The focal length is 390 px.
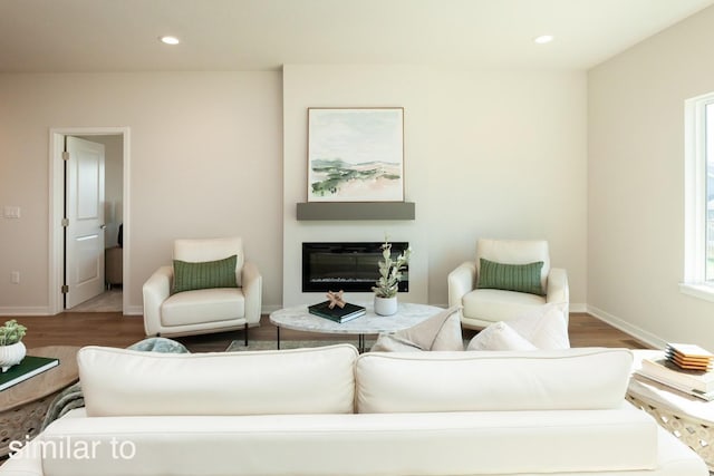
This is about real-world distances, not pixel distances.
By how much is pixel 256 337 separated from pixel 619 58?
428 centimetres

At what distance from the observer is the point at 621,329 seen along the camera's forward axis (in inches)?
146

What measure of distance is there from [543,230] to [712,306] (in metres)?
1.70

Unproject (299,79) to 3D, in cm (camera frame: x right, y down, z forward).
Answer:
(-59, -163, 404)

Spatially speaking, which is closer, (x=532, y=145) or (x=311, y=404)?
(x=311, y=404)

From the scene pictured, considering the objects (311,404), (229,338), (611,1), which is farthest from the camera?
(229,338)

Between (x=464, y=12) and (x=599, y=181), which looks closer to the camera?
(x=464, y=12)

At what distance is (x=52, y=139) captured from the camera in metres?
4.23

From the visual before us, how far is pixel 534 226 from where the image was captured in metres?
4.31

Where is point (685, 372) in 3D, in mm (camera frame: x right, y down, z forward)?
(1334, 548, 1594)

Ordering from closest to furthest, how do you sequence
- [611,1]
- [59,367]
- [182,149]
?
[59,367], [611,1], [182,149]

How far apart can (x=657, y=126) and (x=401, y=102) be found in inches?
88.4

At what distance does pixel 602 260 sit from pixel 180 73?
4.87 meters

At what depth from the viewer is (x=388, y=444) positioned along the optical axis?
900 mm

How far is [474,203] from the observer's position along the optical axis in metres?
4.32

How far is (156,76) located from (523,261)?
13.9 ft

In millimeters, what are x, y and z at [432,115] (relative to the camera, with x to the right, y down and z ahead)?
(817, -1332, 4262)

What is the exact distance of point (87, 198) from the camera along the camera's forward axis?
4793 mm

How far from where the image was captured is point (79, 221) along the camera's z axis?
462 centimetres

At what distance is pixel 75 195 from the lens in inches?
178

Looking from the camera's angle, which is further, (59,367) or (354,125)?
(354,125)

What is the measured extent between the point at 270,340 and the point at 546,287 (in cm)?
248

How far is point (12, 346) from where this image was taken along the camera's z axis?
6.04 ft
